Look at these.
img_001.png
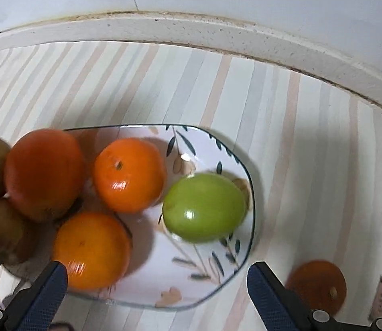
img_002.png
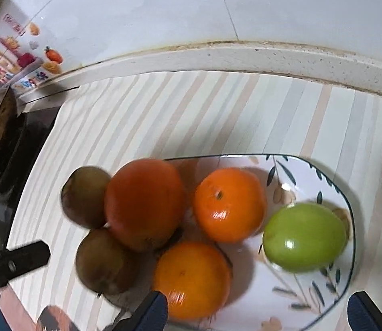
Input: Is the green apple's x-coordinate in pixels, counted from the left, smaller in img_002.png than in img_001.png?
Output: No.
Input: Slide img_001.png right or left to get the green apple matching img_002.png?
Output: Right.
